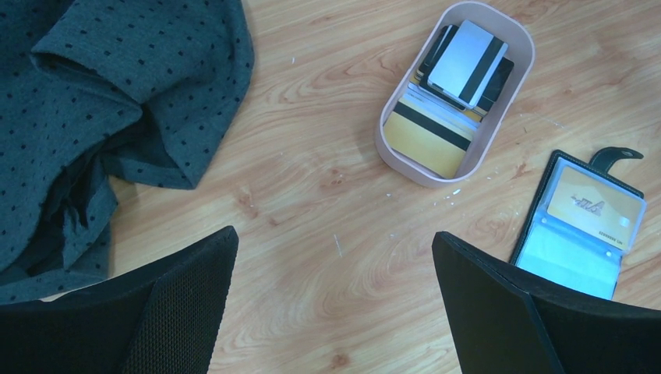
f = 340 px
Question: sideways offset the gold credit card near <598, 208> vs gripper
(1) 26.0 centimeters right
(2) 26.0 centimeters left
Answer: (1) 26.0 centimeters right

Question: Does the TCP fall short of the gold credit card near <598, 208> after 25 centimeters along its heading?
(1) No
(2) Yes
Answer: (1) No

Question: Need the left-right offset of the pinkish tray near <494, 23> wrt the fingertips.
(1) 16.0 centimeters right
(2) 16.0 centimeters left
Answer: (1) 16.0 centimeters right

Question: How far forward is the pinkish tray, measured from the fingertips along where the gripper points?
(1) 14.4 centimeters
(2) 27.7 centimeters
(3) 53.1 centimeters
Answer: (2) 27.7 centimeters

